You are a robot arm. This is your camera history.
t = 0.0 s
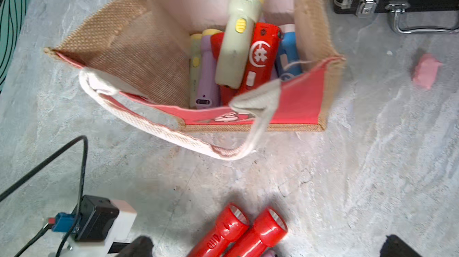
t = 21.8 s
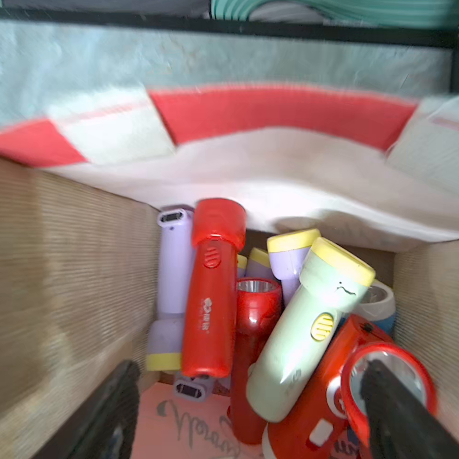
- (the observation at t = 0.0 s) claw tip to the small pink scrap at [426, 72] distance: 37.0cm.
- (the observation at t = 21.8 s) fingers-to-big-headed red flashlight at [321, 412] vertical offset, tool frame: Down 12.3cm.
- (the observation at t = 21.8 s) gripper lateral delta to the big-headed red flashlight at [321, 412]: Right 5.1cm.
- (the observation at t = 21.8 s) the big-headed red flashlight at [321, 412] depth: 20.9cm.
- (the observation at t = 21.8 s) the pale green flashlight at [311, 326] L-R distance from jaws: Right 4.5cm.
